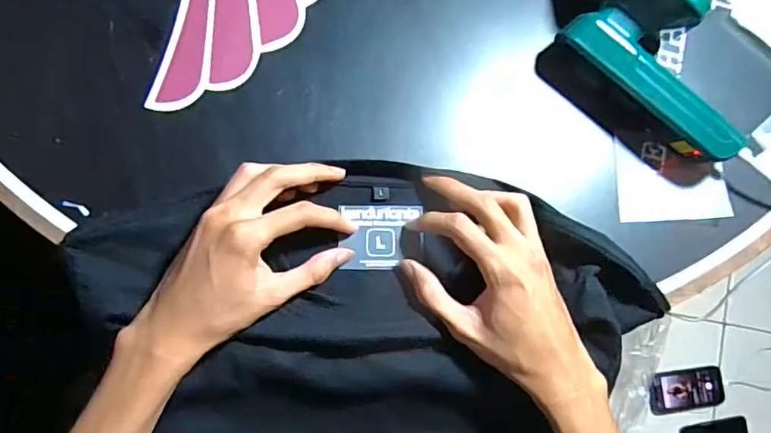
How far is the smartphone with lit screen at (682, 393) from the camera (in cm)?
98.6
